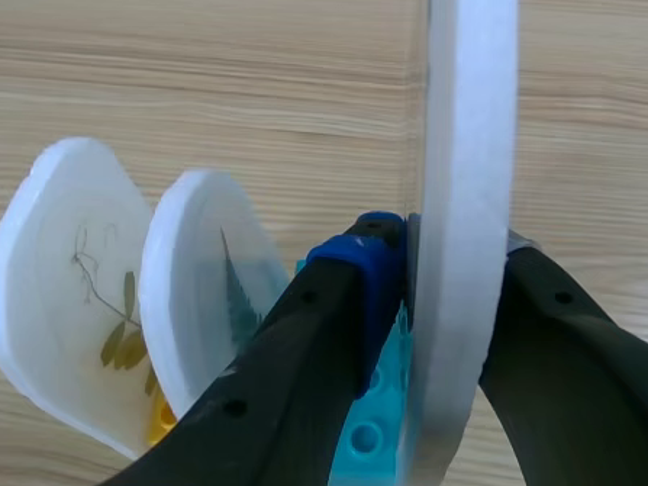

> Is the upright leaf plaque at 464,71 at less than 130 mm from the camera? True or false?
True.
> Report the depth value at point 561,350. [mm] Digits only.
100
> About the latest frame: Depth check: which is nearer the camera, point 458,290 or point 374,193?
point 458,290
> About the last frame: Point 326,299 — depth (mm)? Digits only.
116
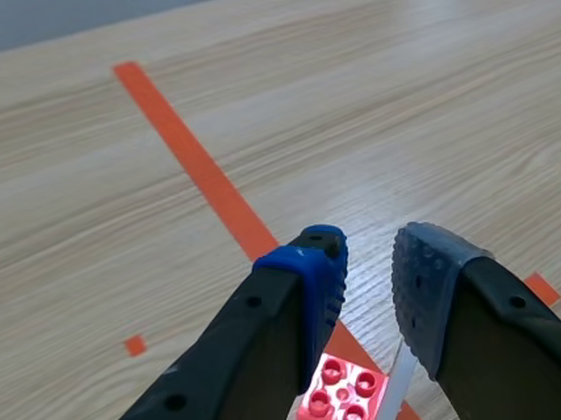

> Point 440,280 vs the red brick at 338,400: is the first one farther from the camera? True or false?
False.
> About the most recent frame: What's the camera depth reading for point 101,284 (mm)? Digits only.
283
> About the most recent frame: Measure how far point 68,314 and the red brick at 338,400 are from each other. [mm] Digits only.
145
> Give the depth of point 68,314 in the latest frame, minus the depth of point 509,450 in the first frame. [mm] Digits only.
98
